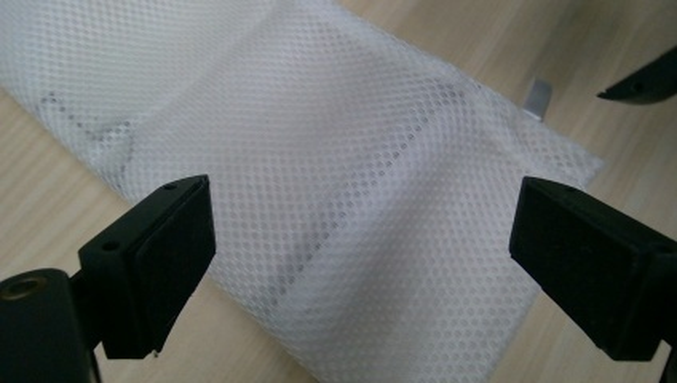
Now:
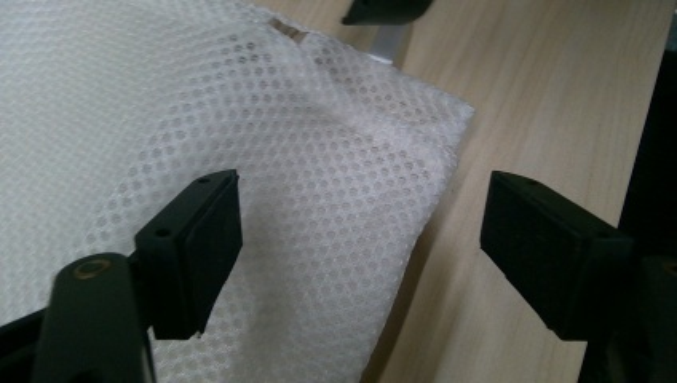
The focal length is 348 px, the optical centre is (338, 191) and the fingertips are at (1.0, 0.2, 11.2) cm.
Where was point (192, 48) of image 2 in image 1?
[416, 88]
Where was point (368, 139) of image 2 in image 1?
[526, 171]
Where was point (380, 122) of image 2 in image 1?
[533, 159]
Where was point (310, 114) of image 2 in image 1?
[490, 146]
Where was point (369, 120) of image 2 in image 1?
[527, 157]
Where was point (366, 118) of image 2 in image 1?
[525, 155]
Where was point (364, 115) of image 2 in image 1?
[524, 153]
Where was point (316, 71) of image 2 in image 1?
[500, 116]
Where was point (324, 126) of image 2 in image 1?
[497, 156]
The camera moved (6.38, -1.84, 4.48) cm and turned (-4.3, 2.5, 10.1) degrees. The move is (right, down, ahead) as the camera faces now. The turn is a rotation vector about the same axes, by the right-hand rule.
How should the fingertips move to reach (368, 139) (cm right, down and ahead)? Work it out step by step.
Same point in image 1: (526, 171)
Lens distortion: small
Corrected for the turn = (526, 171) rotated by (4.3, -2.5, -10.1) degrees = (500, 114)
Disparity in x = 500 - 368 = 132 px
Pixels from centre = 500 - 338 = 162 px
Depth = (focal length · move right - pixels from centre · move ahead) / disparity = (348 · 6.38 - 162 · 4.48) / 132 = (2220.24 - 725.76) / 132 = 1494.48 / 132 = 11.3 cm
Right of the camera = (x - centre x) · depth / focal length = (368 - 338) · 11.3 / 348 = 1.0 cm
Down from the camera = (y - centre y) · depth / focal length = (139 - 191) · 11.3 / 348 = -1.7 cm
Offset = (right, down, depth) - fingertips = (1.0, -1.7, 11.3) - (1.0, 0.2, 11.2) = (0.0, -1.9, 0.1) cm
Is that point where the fingertips would close? maybe
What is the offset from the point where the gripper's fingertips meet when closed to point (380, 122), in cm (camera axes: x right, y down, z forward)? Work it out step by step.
Same point in image 1: (533, 159)
Lens distortion: small
Corrected for the turn = (533, 159) rotated by (4.3, -2.5, -10.1) degrees = (505, 101)
Disparity in x = 505 - 380 = 125 px
Pixels from centre = 505 - 338 = 167 px
Depth = (focal length · move right - pixels from centre · move ahead) / disparity = (348 · 6.38 - 167 · 4.48) / 125 = (2220.24 - 748.16) / 125 = 1472.08 / 125 = 11.8 cm
Right of the camera = (x - centre x) · depth / focal length = (380 - 338) · 11.8 / 348 = 1.4 cm
Down from the camera = (y - centre y) · depth / focal length = (122 - 191) · 11.8 / 348 = -2.3 cm
Offset = (right, down, depth) - fingertips = (1.4, -2.3, 11.8) - (1.0, 0.2, 11.2) = (0.4, -2.5, 0.6) cm
Is that point where the fingertips would close? no
